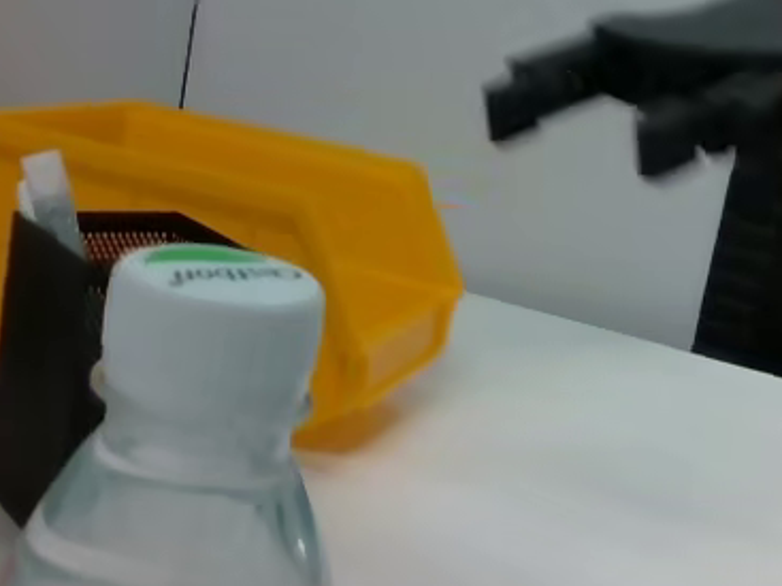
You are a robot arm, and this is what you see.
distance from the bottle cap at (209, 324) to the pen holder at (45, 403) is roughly 29.9 centimetres
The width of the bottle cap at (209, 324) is 3.0 centimetres.
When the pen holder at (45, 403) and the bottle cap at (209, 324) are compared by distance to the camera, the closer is the bottle cap.
